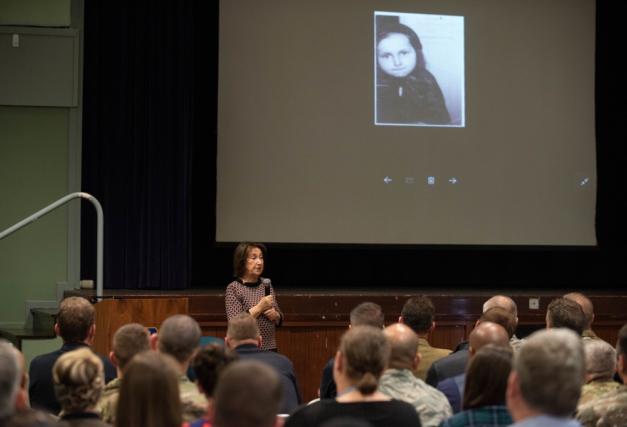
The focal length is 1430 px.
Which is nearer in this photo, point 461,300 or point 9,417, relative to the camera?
point 9,417

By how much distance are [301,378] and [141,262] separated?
6.58 feet

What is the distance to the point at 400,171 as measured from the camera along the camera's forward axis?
13.3 m

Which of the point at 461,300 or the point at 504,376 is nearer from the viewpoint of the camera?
the point at 504,376

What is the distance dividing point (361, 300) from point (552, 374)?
8.08 m

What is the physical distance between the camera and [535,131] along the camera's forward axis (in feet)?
44.8

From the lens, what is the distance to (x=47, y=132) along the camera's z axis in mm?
12359

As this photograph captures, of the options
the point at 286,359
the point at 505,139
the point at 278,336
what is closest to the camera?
the point at 286,359

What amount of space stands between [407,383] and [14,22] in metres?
8.01

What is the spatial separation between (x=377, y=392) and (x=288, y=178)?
8.71m

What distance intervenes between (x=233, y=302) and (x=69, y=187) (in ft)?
11.0

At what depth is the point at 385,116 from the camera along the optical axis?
1321 centimetres

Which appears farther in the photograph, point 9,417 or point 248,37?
point 248,37

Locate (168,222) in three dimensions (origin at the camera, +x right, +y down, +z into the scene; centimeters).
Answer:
(-127, 8, 1254)

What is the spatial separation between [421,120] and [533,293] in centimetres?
200

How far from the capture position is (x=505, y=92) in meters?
13.6

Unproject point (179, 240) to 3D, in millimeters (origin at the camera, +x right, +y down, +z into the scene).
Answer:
(-1183, 241, 12602)

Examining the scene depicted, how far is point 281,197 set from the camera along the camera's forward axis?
13070 millimetres

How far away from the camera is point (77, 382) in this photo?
4070 mm

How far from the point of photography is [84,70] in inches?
491

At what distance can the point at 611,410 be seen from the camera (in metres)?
4.71

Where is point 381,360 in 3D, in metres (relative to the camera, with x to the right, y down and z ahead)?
(0.21, 0.45, 4.37)

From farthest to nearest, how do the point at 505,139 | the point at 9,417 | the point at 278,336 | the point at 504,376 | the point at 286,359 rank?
the point at 505,139 > the point at 278,336 > the point at 286,359 > the point at 504,376 > the point at 9,417
